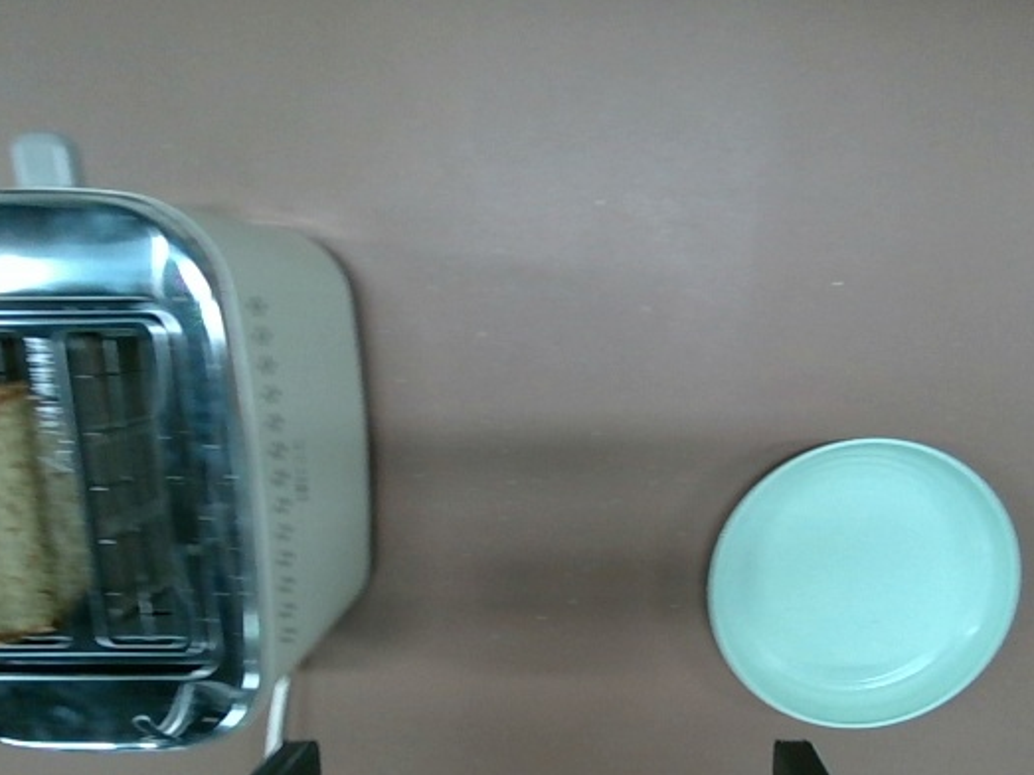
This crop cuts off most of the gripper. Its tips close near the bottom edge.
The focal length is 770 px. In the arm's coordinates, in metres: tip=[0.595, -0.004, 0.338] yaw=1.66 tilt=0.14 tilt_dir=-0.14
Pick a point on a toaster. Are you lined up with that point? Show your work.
Toaster: pixel (256, 461)
Where the gripper would land: (598, 441)
Gap right in the picture ≈ -0.144 m
Gap up in the picture ≈ 0.028 m (measured parallel to the ground, though from here the point appears below the landing spot)
Picture right, in the arm's axes = (cos(yaw), sin(yaw)) = (cos(1.66), sin(1.66)) = (-0.089, 0.996)
Picture up, in the arm's axes = (-sin(yaw), cos(yaw)) = (-0.996, -0.089)
Move = gap right × picture right + gap up × picture up = -0.144 × (-0.089, 0.996) + 0.028 × (-0.996, -0.089) = (-0.015, -0.146) m
Target = tip + move = (0.595, -0.004) + (-0.015, -0.146) = (0.580, -0.150) m
Distance to move = √((-0.015)² + (-0.146)²) = 0.147 m
Lined up (within 0.02 m)? 0.147 ≥ 0.02, so no
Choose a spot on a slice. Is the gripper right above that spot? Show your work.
Slice: pixel (6, 520)
Where the gripper would land: (598, 441)
Gap right in the picture ≈ -0.237 m
Gap up in the picture ≈ 0.012 m (measured parallel to the ground, though from here the point appears below the landing spot)
Picture right, in the arm's axes = (cos(yaw), sin(yaw)) = (cos(1.66), sin(1.66)) = (-0.089, 0.996)
Picture up, in the arm's axes = (-sin(yaw), cos(yaw)) = (-0.996, -0.089)
Move = gap right × picture right + gap up × picture up = -0.237 × (-0.089, 0.996) + 0.012 × (-0.996, -0.089) = (0.009, -0.237) m
Target = tip + move = (0.595, -0.004) + (0.009, -0.237) = (0.604, -0.241) m
Distance to move = √(0.009² + (-0.237)²) = 0.237 m
Lined up (within 0.02 m)? 0.237 ≥ 0.02, so no
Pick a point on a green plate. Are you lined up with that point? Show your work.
Green plate: pixel (866, 584)
Where the gripper would land: (598, 441)
Gap right in the picture ≈ 0.179 m
Gap up in the picture ≈ -0.100 m
Picture right, in the arm's axes = (cos(yaw), sin(yaw)) = (cos(1.66), sin(1.66)) = (-0.089, 0.996)
Picture up, in the arm's axes = (-sin(yaw), cos(yaw)) = (-0.996, -0.089)
Move = gap right × picture right + gap up × picture up = 0.179 × (-0.089, 0.996) + (-0.100) × (-0.996, -0.089) = (0.084, 0.187) m
Target = tip + move = (0.595, -0.004) + (0.084, 0.187) = (0.679, 0.183) m
Distance to move = √(0.084² + 0.187²) = 0.205 m
Lined up (within 0.02 m)? 0.205 ≥ 0.02, so no
